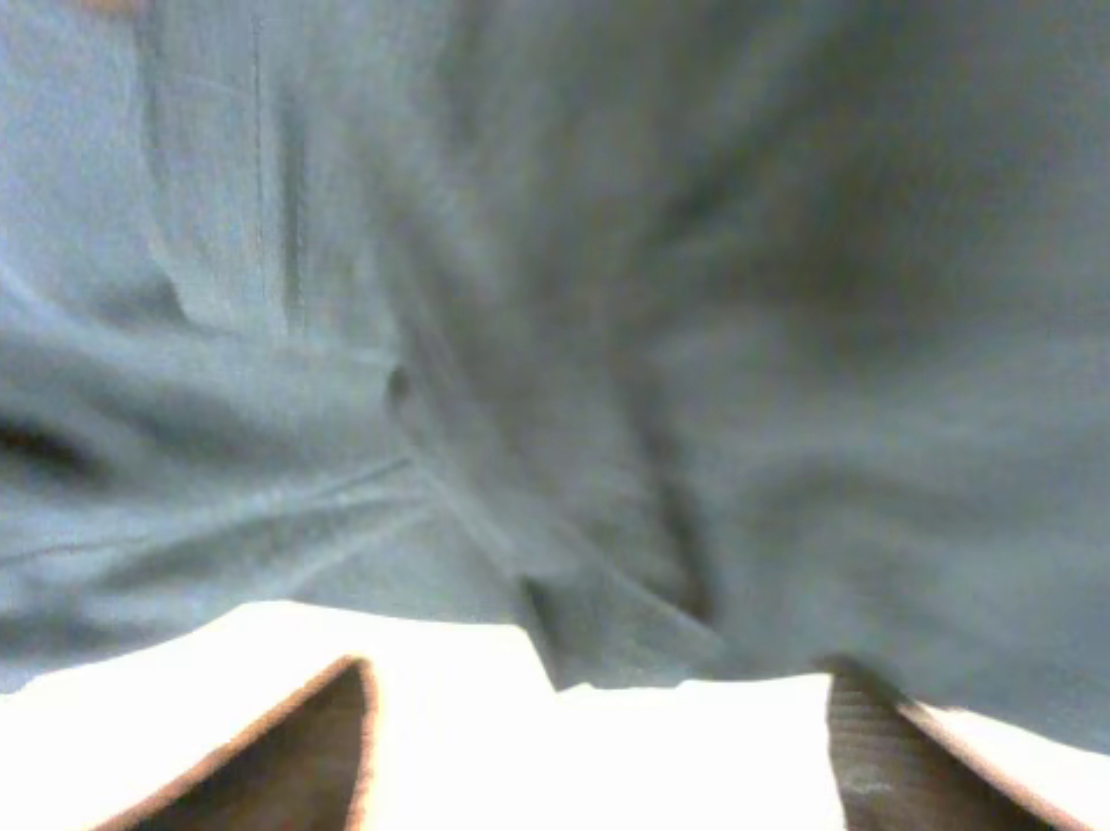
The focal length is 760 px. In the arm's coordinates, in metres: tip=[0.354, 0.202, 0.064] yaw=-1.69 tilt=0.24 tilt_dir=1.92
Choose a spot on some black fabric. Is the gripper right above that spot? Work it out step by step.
Black fabric: at (837, 286)
Spot straight below the gripper: (681, 382)
Error right in the picture ≈ 0.029 m
Error up in the picture ≈ 0.025 m
Picture right, in the arm's axes = (cos(yaw), sin(yaw)) = (cos(-1.69), sin(-1.69)) = (-0.119, -0.993)
Picture up, in the arm's axes = (-sin(yaw), cos(yaw)) = (0.993, -0.119)
Move = error right * picture right + error up * picture up = 0.029 * (-0.119, -0.993) + 0.025 * (0.993, -0.119) = (0.021, -0.032) m
Goal = tip + move = (0.354, 0.202) + (0.021, -0.032) = (0.375, 0.170) m
Length of the move = sqrt(0.021^2 + (-0.032)^2) = 0.038 m
Lined up (within 0.02 m)? 0.038 >= 0.02, so no
